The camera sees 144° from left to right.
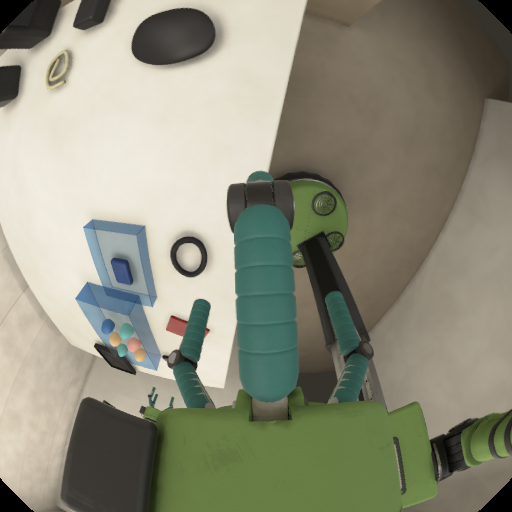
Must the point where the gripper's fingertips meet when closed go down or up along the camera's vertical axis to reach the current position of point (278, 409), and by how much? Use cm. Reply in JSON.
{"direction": "down", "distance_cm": 2.4}

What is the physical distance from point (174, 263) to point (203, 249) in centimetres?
9.3

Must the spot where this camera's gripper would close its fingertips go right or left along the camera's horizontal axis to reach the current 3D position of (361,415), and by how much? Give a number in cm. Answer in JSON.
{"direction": "right", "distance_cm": 1.8}

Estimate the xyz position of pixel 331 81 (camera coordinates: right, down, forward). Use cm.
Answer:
(41.7, -96.4, 78.2)

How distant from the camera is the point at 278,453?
0.025 metres

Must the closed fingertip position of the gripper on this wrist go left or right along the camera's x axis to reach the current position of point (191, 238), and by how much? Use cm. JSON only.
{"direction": "left", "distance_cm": 15.4}

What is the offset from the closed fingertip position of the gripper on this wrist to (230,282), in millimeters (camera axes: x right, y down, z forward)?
(-76, 62, 418)

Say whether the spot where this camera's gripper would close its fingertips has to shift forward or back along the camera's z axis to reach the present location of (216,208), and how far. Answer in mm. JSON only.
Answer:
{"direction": "forward", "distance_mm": 291}

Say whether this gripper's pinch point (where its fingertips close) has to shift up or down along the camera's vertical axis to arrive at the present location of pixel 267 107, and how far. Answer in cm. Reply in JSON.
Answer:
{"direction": "up", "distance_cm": 27.9}

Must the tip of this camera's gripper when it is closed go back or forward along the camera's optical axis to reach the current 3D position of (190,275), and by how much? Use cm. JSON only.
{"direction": "forward", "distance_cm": 38.3}

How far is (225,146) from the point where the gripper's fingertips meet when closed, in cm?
31.2

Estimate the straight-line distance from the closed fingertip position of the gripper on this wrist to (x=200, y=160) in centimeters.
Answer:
32.4

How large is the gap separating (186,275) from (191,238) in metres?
0.119

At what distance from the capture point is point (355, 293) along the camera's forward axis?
1732mm

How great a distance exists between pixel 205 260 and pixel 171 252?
86mm

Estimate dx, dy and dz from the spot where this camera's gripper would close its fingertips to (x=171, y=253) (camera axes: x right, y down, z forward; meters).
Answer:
(-0.212, -0.016, 0.335)

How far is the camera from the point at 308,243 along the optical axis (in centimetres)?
110.3

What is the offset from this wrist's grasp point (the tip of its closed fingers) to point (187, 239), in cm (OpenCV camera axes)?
(-16.2, -4.7, 31.3)

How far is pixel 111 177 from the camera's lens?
36.7cm

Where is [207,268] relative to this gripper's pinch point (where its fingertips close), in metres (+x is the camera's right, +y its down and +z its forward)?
(-0.133, 0.023, 0.389)
